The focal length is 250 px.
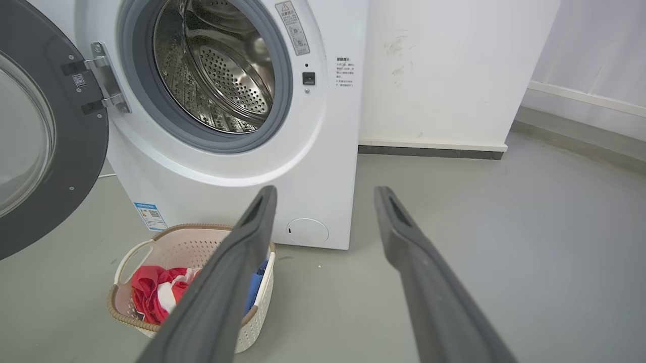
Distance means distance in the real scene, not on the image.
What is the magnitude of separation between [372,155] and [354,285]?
663 millimetres

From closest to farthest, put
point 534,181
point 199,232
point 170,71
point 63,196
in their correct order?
point 63,196
point 199,232
point 170,71
point 534,181

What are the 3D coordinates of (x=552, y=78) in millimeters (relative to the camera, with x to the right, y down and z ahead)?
(1195, -520, 1235)

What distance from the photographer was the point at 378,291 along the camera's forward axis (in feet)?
2.040

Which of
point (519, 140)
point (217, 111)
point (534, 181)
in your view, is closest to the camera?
point (217, 111)

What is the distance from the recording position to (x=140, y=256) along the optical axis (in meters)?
0.699

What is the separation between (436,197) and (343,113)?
62.4 cm

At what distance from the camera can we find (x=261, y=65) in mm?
802

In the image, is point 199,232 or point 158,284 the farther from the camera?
point 199,232

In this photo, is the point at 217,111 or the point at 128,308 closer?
the point at 128,308

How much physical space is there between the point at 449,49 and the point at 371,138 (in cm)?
43.6

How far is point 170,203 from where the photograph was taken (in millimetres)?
662

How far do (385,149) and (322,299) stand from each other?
2.415 feet

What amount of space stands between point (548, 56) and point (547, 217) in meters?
0.913

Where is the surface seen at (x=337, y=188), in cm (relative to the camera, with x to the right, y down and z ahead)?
(3.8, 2.1, 56.3)

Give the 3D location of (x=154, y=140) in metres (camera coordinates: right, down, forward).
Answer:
(-0.382, -0.089, 0.572)

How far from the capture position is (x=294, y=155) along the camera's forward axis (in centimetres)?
54.3

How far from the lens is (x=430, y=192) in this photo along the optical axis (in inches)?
36.71

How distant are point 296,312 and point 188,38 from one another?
0.855 meters

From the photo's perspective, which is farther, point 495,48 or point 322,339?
point 495,48

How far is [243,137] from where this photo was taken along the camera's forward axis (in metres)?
0.547

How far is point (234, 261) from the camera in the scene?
75 mm

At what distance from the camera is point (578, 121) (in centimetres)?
128.5
